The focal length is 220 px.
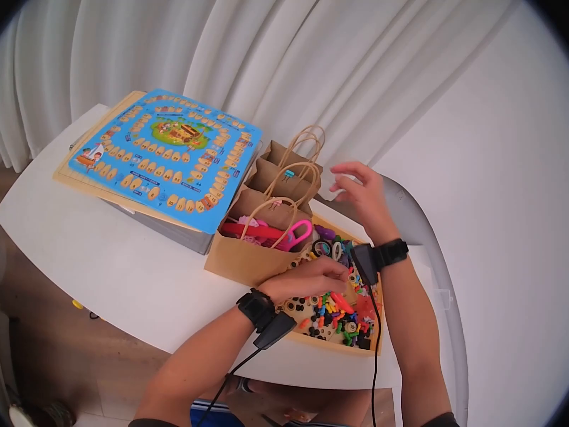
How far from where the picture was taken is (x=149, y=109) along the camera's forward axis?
0.342 metres

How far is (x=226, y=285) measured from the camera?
38.2 cm

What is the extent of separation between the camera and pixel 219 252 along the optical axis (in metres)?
0.288

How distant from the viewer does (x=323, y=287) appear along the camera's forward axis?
0.318 m

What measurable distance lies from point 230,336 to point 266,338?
0.187 ft

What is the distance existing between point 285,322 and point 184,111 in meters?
0.435

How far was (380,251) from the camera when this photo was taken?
32.4 centimetres

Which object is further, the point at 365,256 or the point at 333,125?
the point at 333,125

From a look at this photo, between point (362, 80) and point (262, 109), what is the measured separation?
15.69 inches

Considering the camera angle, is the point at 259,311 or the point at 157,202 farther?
the point at 259,311

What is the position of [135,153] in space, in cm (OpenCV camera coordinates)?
(-23.4, -9.9, 28.0)

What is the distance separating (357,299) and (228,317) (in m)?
0.323

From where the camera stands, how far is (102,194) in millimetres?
233

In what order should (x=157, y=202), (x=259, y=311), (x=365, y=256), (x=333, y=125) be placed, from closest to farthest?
1. (x=157, y=202)
2. (x=259, y=311)
3. (x=365, y=256)
4. (x=333, y=125)

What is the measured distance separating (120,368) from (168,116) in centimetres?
95.0

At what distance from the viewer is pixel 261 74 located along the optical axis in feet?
2.073

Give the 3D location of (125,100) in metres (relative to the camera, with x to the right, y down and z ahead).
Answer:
(-0.332, -0.248, 0.329)

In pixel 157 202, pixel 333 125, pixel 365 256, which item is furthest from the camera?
pixel 333 125

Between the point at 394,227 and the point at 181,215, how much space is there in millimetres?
320

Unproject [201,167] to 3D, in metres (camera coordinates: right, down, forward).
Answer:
(-0.131, -0.074, 0.327)

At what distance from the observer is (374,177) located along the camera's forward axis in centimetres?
35.7

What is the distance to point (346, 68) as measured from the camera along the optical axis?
0.635m
